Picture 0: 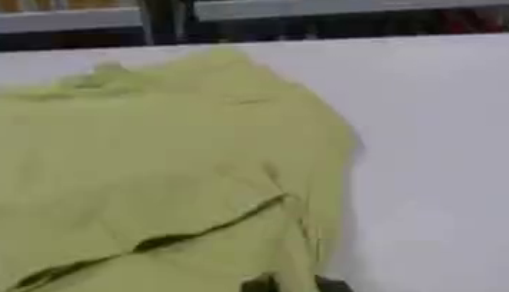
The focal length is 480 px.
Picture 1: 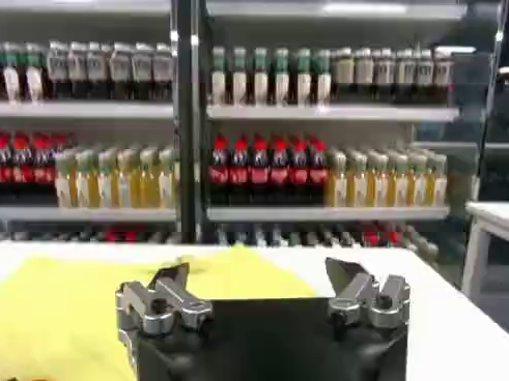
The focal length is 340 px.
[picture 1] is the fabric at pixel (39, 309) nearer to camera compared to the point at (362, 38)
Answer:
Yes.
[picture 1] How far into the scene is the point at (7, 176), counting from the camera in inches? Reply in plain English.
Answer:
Roughly 47in.
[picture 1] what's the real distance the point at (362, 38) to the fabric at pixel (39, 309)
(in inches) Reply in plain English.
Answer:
Close to 55in.
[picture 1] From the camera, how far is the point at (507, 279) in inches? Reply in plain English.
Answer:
Approximately 85in.
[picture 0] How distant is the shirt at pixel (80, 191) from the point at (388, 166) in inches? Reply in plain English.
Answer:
My estimate is 8in.
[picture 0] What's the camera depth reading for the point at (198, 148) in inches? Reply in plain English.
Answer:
Roughly 14in from the viewpoint.
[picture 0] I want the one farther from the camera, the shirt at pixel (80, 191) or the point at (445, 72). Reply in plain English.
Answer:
The point at (445, 72) is more distant.
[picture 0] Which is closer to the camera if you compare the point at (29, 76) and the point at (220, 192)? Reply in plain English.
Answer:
the point at (220, 192)
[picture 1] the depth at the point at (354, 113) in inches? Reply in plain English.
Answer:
Maybe 47in.
